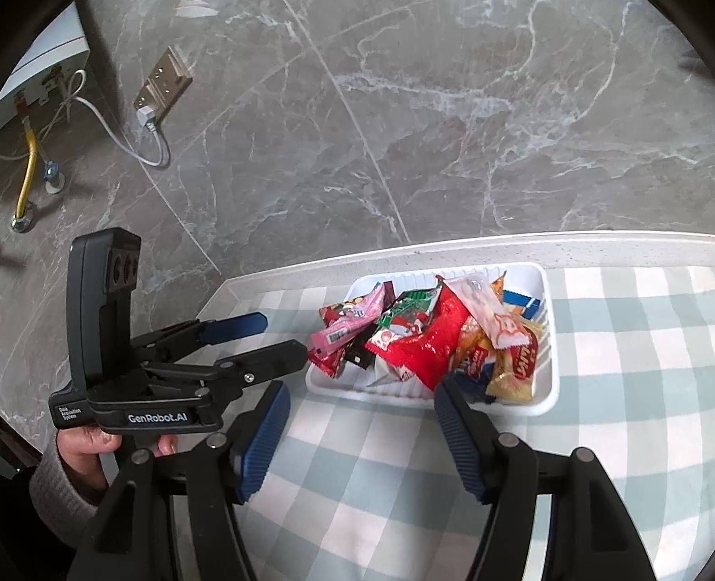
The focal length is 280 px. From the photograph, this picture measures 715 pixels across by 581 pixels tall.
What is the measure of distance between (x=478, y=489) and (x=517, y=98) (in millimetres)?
312

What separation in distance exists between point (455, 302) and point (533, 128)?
20.7 centimetres

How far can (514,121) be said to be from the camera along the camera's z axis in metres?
0.221

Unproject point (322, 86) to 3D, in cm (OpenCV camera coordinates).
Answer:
(-4.1, -23.7, 26.6)

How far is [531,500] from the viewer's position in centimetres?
4.5

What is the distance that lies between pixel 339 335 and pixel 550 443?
0.242 metres

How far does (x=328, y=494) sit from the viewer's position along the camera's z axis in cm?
23.2

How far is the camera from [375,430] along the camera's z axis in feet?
0.884

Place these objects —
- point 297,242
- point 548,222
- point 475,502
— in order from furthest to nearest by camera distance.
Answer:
point 297,242 > point 548,222 > point 475,502

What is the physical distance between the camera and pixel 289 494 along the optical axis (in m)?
0.245

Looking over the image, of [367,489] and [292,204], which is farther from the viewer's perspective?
[292,204]

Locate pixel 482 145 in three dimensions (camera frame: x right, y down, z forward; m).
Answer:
(0.132, -0.157, 0.256)

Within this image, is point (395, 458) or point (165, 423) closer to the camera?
point (165, 423)

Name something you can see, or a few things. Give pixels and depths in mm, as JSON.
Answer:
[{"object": "green sachet", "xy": [413, 299], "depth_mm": 321}, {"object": "pale pink-printed packet", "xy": [487, 311], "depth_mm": 244}, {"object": "pink packet", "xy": [355, 316], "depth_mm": 324}, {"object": "red bag", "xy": [429, 343], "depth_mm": 266}]

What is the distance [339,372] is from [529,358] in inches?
8.91

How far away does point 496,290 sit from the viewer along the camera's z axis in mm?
267

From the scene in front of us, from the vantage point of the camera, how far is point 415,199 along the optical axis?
33.8 cm

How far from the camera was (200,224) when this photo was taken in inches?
20.96
